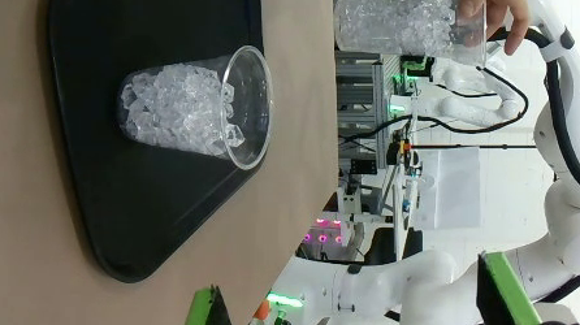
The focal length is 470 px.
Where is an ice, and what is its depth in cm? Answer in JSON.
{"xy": [172, 103], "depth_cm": 32.0}
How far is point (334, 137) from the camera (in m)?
1.002
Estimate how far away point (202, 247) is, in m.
0.495
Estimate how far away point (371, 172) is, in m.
2.485
